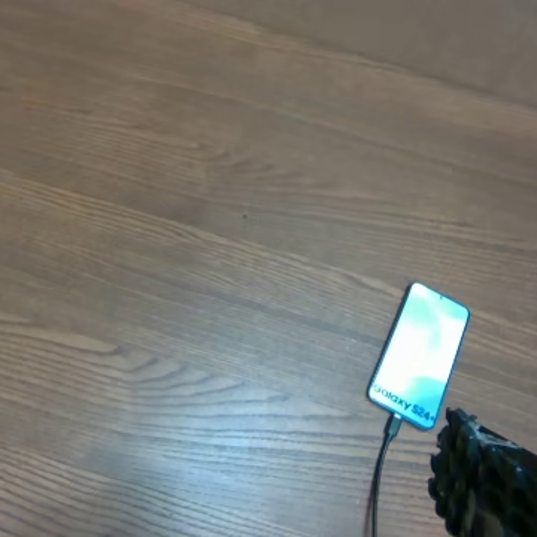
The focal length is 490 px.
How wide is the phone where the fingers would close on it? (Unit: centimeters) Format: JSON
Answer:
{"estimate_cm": 7.6}
